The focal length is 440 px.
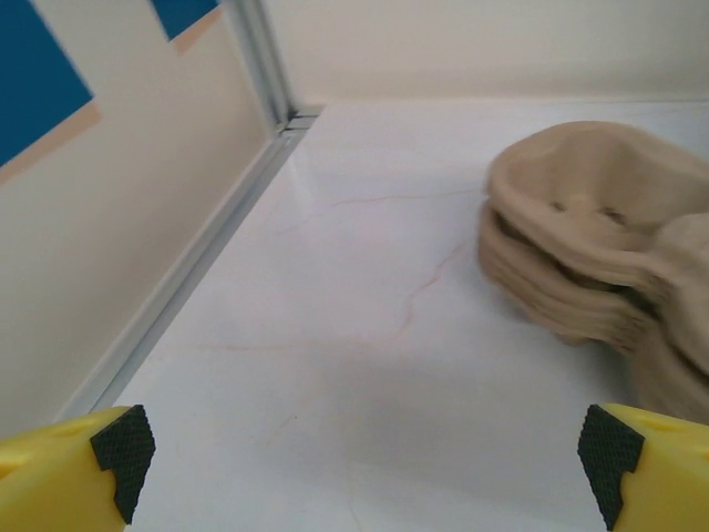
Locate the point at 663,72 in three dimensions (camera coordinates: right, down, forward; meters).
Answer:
(0.304, -0.191, 0.426)

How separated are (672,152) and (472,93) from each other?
303 mm

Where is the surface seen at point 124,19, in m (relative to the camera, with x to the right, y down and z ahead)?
(-0.196, -0.209, 0.367)

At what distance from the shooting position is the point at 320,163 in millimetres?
457

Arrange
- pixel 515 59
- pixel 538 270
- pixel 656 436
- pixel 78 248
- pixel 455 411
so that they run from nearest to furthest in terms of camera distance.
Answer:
pixel 656 436, pixel 538 270, pixel 455 411, pixel 78 248, pixel 515 59

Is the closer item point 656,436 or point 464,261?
point 656,436

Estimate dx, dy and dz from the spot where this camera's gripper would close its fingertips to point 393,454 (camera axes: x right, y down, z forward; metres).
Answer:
(0.020, 0.070, 0.148)

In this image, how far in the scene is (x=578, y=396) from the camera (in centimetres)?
24.5

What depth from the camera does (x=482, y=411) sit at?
0.249 meters

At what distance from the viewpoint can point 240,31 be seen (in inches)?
19.81

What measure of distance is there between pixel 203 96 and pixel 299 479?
1.313ft

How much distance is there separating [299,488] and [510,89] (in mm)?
451

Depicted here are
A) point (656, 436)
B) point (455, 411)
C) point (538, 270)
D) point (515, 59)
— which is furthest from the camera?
point (515, 59)

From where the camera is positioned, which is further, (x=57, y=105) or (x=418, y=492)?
(x=57, y=105)

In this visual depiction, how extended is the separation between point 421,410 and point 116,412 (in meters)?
0.198

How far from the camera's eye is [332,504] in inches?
9.03

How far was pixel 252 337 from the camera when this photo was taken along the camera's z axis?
12.44 inches

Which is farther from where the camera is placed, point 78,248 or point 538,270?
point 78,248

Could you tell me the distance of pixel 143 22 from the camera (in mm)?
385

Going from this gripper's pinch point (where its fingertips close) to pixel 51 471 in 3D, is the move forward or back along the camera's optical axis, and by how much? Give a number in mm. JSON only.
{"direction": "back", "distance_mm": 27}

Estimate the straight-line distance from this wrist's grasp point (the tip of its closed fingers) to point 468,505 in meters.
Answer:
0.161

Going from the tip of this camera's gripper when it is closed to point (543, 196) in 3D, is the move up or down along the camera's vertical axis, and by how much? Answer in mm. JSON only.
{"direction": "up", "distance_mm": 75}

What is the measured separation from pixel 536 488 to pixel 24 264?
1.197 ft

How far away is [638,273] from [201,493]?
0.252 m

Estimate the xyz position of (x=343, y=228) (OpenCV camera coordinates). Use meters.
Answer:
(-0.010, -0.032, 0.379)

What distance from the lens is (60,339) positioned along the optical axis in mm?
348

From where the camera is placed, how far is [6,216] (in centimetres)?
29.9
